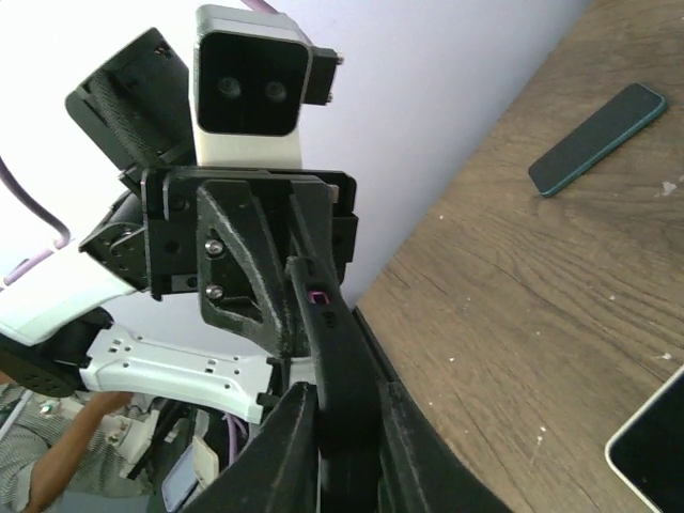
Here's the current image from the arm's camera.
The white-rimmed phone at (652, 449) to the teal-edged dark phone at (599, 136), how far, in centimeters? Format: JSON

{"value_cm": 33.8}

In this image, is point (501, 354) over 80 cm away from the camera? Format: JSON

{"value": false}

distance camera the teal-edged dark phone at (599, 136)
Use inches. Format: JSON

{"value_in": 18.4}

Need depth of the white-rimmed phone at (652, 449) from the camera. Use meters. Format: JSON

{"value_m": 0.272}

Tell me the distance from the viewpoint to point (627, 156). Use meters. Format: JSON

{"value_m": 0.432}

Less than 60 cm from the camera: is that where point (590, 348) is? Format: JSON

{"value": true}

